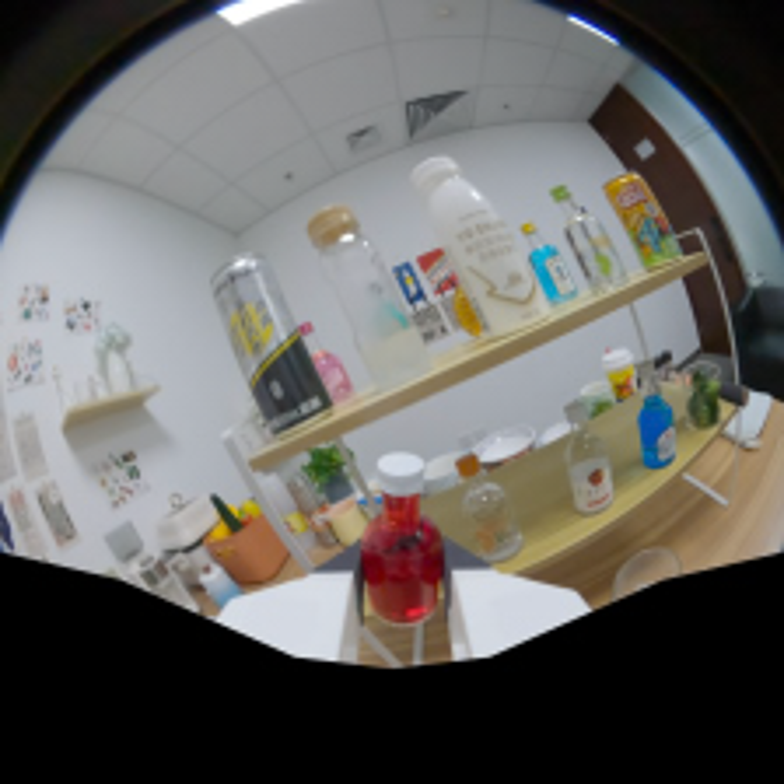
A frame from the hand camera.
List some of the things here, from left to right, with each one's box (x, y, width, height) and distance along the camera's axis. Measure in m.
- small blue bottle: [200, 564, 42, 45]; 0.487 m
- orange basket: [203, 514, 87, 70]; 0.585 m
- black and silver can: [214, 252, 118, 182]; 0.204 m
- pink bottle: [301, 322, 53, 80]; 0.318 m
- green potted plant: [301, 444, 53, 60]; 1.410 m
- clear glass bottle: [308, 206, 122, 186]; 0.200 m
- white plastic bottle: [410, 158, 140, 178]; 0.179 m
- clear glass bottle: [455, 452, 70, 112]; 0.209 m
- small blue bottle: [522, 224, 56, 80]; 0.270 m
- clear glass bottle: [550, 186, 76, 104]; 0.177 m
- clear glass bottle: [564, 399, 48, 115]; 0.196 m
- yellow and white cup: [602, 346, 35, 56]; 0.568 m

